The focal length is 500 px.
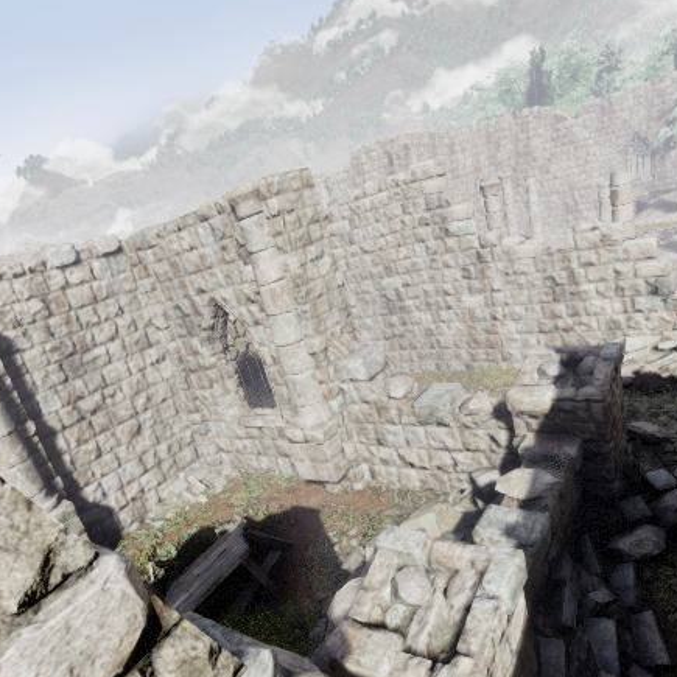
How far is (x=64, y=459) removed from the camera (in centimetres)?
1035

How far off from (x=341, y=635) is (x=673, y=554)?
518 centimetres

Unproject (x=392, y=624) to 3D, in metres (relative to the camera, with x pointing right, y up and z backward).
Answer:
(0.48, -2.59, -4.29)

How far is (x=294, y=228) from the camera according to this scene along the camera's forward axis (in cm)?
946

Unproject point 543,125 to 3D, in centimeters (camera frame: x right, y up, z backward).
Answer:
(1145, 1185, -3076)

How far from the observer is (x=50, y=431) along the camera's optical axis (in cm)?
1018

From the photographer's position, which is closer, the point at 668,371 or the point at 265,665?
the point at 265,665

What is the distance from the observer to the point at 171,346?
12439 millimetres

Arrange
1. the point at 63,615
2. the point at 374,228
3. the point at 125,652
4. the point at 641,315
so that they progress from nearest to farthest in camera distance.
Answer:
the point at 63,615 < the point at 125,652 < the point at 641,315 < the point at 374,228

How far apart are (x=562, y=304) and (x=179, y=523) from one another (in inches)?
436

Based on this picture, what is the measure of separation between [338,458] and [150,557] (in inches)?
179

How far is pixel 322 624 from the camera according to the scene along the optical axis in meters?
6.88

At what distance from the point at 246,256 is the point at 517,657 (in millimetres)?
7983

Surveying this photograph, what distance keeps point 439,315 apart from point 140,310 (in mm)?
8748

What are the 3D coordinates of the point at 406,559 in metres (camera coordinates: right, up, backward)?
(0.65, -2.15, -4.67)

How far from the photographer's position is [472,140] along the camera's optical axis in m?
30.4

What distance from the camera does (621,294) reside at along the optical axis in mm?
12765

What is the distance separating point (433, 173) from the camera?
47.3 ft

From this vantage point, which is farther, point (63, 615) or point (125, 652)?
point (125, 652)

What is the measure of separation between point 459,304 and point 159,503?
10127mm

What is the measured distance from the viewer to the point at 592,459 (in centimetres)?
753

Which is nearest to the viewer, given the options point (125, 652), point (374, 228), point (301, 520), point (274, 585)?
point (125, 652)

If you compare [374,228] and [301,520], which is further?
[374,228]
